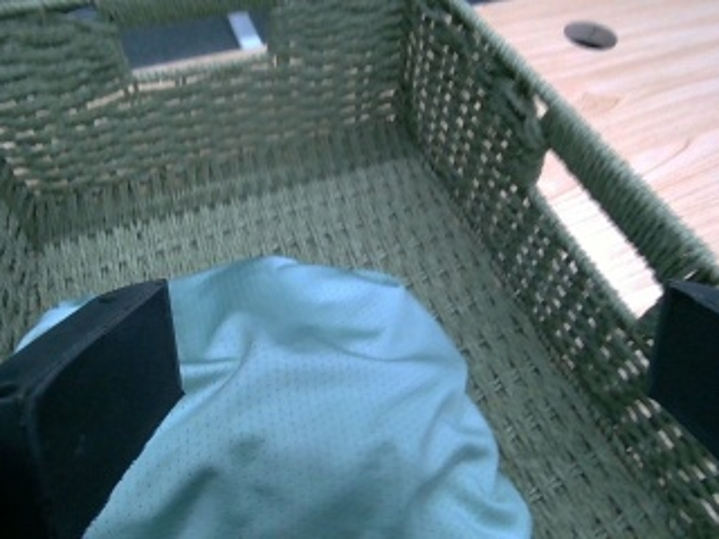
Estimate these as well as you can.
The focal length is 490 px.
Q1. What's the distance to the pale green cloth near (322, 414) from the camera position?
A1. Roughly 0.159 m.

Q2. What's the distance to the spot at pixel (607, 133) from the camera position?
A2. Roughly 0.373 m.

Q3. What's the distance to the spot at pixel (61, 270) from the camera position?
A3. Roughly 0.279 m.

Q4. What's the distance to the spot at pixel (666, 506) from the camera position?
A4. Roughly 0.212 m.

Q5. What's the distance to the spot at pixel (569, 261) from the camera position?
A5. Roughly 0.223 m.

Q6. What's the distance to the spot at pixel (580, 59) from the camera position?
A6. Roughly 0.432 m.

